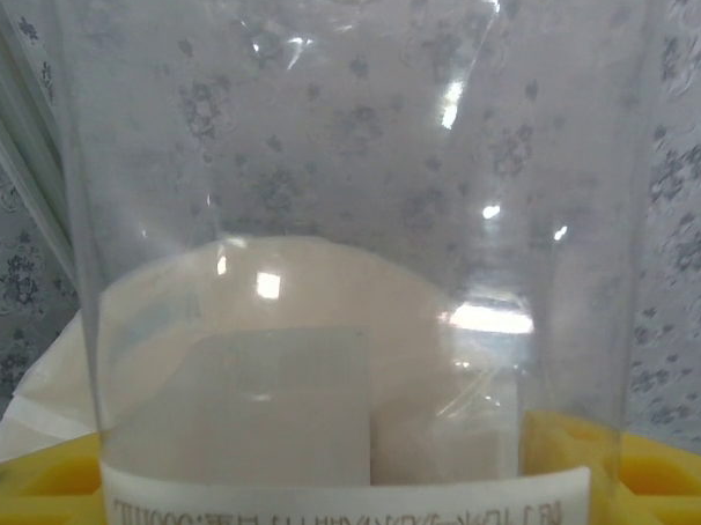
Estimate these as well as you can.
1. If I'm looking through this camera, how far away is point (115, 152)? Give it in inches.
14.5 in
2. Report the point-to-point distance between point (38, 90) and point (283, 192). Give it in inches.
7.8 in
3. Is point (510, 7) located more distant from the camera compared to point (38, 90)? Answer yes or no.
No
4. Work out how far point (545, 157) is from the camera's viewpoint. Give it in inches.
12.8 in
